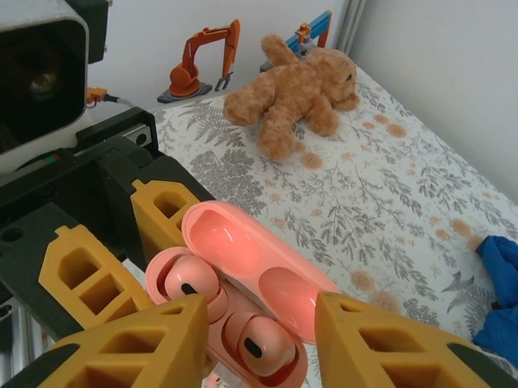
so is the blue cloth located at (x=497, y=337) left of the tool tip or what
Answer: no
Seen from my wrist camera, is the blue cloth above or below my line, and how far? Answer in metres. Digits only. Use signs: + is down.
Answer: +0.249
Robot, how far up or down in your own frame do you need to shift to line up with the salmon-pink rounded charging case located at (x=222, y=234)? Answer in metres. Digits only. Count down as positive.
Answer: -0.013
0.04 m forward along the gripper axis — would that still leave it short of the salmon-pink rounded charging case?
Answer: no
